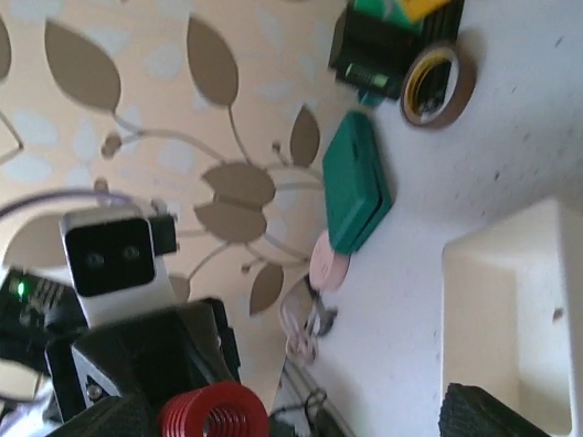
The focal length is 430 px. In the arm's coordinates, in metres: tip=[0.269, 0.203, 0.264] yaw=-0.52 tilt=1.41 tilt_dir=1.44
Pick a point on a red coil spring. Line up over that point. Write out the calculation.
Red coil spring: at (213, 425)
Going straight down, the gripper lands: right of the image
Gap right in the image ≈ -0.068 m
Gap up in the image ≈ 0.018 m
Image right, in the arm's axes = (cos(yaw), sin(yaw)) = (cos(-0.52), sin(-0.52)) = (0.868, -0.497)
Image up, in the arm's axes = (-sin(yaw), cos(yaw)) = (0.497, 0.868)
Move = gap right × image right + gap up × image up = -0.068 × (0.868, -0.497) + 0.018 × (0.497, 0.868) = (-0.050, 0.049) m
Target = tip + move = (0.269, 0.203) + (-0.050, 0.049) = (0.219, 0.252) m
Distance to move = √((-0.050)² + 0.049²) = 0.070 m
Lined up before moving (within 0.02 m)? 0.070 ≥ 0.02, so no
